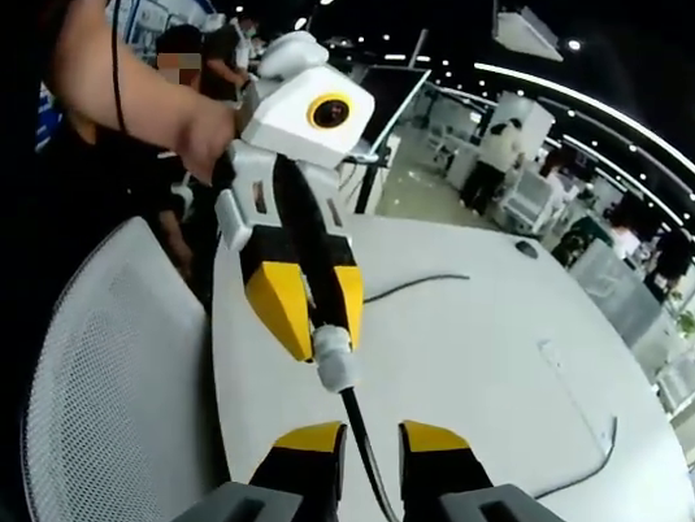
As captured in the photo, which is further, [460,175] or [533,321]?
[460,175]

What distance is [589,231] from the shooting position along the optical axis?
5.770 feet

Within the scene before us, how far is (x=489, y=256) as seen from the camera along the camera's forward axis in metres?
0.70

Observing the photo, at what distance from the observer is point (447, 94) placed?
465.4 centimetres

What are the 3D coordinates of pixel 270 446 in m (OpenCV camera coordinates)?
(-0.081, 0.184, 0.224)

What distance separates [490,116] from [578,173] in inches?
100.91

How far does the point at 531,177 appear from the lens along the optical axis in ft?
7.16

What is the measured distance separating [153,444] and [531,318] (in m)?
0.70

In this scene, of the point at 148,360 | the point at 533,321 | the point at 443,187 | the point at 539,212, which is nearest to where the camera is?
the point at 148,360

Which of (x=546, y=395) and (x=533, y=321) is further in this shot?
(x=533, y=321)

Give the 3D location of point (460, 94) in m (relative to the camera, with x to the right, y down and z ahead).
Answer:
(2.246, -3.540, 4.594)

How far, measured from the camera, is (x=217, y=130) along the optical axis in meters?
0.17

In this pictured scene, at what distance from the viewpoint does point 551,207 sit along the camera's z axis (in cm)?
222.3

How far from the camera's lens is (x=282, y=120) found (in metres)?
0.14

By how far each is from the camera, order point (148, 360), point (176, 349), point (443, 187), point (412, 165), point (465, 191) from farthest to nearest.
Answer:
point (412, 165) → point (443, 187) → point (465, 191) → point (176, 349) → point (148, 360)

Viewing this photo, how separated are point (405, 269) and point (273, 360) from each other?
0.32m

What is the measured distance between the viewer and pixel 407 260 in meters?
0.56

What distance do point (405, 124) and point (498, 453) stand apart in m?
5.69

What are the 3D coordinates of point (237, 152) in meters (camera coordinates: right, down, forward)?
(-0.067, -0.067, 0.149)

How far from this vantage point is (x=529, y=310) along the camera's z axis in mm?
542

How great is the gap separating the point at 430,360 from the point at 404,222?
1.368 feet

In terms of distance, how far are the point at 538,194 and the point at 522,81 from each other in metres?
3.41
